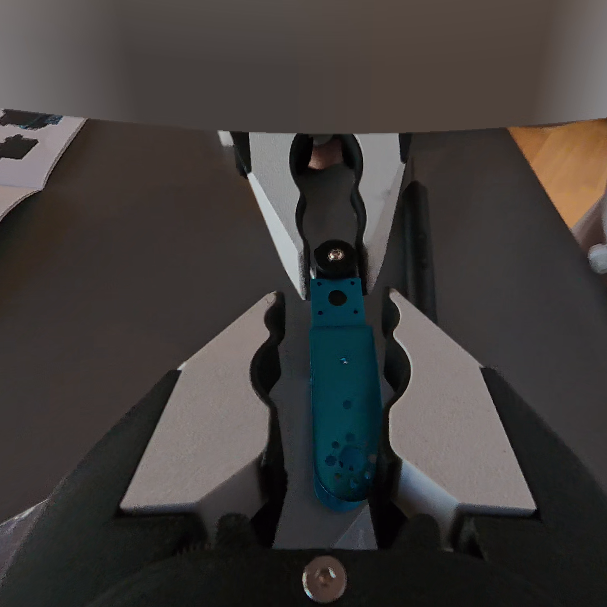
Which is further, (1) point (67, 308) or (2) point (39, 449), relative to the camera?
(1) point (67, 308)

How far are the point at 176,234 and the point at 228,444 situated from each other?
0.196 m

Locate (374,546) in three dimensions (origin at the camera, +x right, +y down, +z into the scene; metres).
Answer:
(0.031, 0.105, 0.148)

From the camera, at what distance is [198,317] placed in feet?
0.692

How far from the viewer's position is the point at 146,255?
23.6 cm

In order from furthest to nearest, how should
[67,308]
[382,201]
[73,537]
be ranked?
[67,308]
[382,201]
[73,537]

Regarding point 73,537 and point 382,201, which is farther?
point 382,201

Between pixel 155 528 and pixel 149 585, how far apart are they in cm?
1.2

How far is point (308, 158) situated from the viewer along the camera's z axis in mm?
233

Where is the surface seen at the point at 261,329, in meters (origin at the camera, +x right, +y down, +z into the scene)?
(-0.012, 0.008, 0.110)

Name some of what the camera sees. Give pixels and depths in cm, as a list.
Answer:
- blue metal bracket (345, 390): 13.0 cm
- dark table (138, 269): 23.0 cm

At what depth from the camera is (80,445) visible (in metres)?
0.176

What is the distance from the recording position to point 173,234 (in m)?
0.244

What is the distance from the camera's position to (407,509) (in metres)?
0.069

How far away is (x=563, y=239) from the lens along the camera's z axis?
0.776ft

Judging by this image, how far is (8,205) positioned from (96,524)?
25.2cm

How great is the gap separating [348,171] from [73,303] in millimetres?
199

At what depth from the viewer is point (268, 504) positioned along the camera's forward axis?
158 mm
